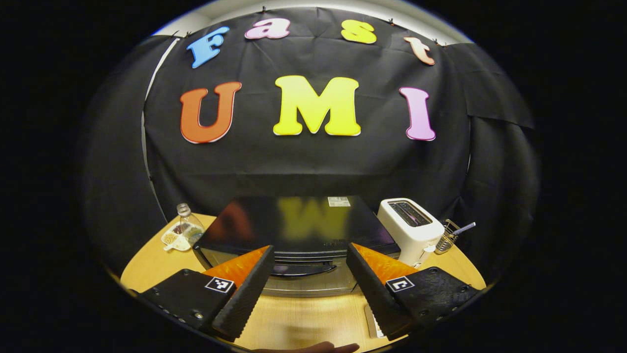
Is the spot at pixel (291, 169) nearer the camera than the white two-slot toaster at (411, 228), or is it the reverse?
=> the white two-slot toaster at (411, 228)
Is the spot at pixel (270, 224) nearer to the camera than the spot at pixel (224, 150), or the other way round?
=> the spot at pixel (270, 224)
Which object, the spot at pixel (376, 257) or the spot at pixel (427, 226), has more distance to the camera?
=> the spot at pixel (427, 226)
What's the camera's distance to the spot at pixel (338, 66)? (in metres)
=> 0.515 m
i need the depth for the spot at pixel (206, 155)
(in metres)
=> 0.549 m
